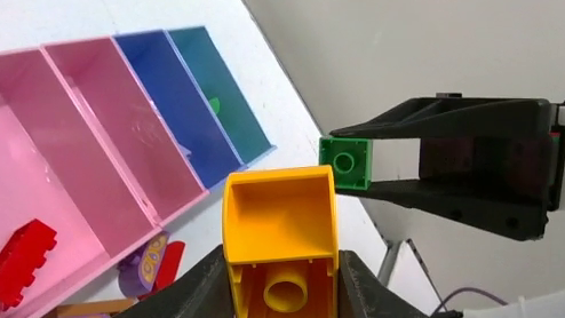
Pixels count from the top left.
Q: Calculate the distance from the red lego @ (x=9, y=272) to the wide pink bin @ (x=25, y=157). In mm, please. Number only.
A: 115
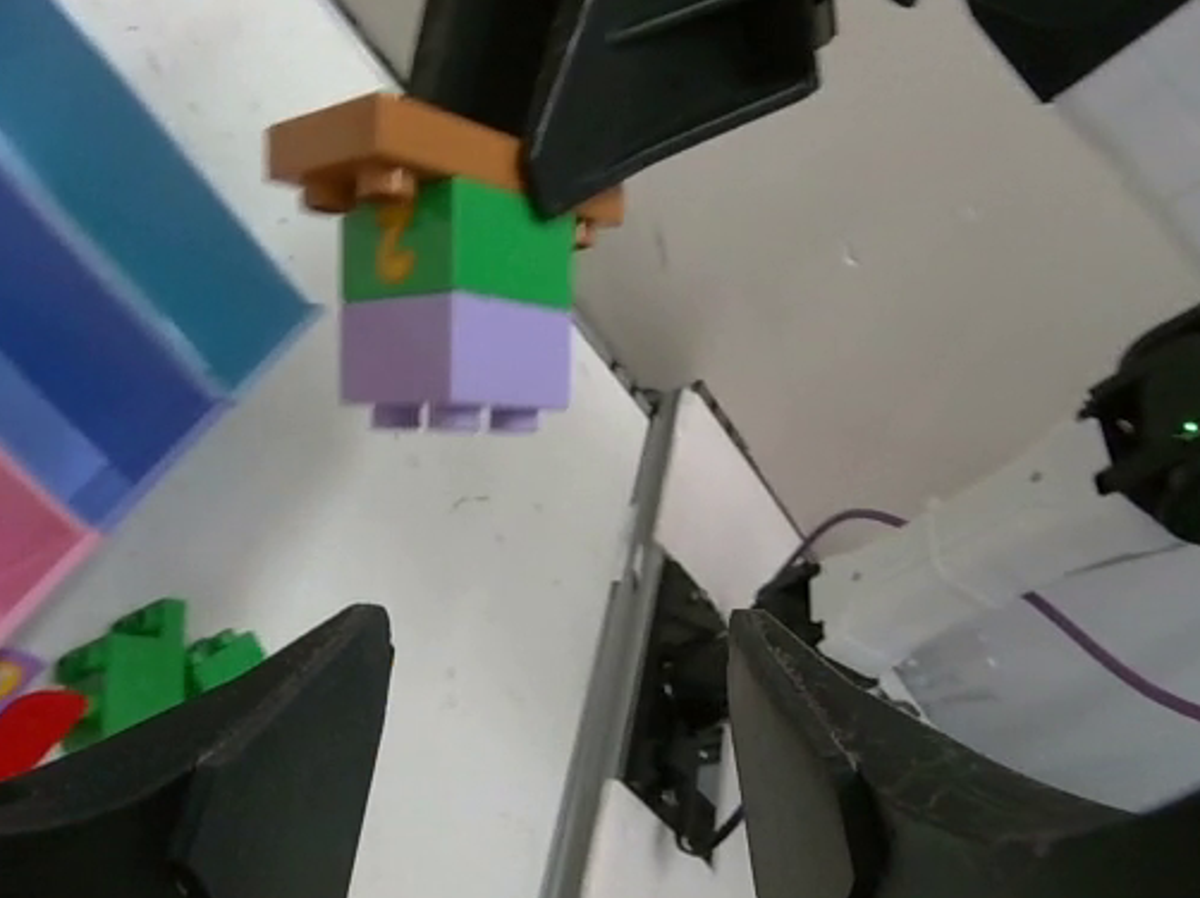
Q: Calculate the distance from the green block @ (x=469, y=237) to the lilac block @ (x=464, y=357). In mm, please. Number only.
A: 20
